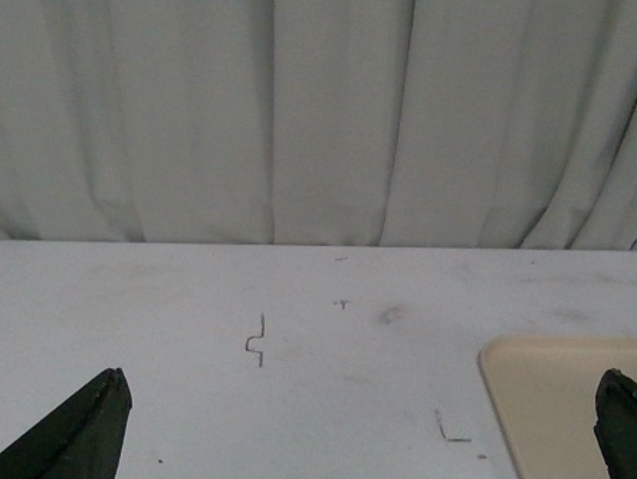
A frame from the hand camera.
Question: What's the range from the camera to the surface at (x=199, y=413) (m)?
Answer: 0.430 m.

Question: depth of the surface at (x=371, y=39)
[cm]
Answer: 50.1 cm.

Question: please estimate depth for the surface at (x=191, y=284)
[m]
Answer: 0.574 m.

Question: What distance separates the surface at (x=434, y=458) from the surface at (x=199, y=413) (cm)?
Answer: 17.6 cm.

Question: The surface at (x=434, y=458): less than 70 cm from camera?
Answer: Yes.

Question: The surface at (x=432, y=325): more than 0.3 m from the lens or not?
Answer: Yes.

